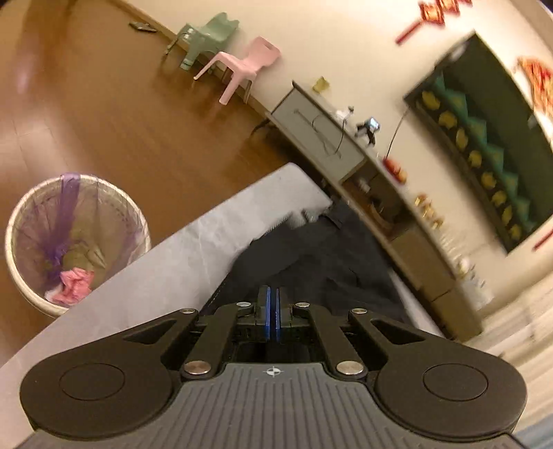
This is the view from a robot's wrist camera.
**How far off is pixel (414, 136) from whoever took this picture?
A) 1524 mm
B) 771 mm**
A)

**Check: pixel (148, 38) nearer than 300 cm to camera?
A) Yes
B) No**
A)

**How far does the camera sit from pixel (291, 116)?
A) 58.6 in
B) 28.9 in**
A)

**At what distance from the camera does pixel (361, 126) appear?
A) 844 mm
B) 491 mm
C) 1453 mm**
C)

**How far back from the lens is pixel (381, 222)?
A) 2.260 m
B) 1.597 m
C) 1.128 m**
B)

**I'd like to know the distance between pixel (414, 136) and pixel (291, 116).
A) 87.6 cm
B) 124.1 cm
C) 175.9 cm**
A)

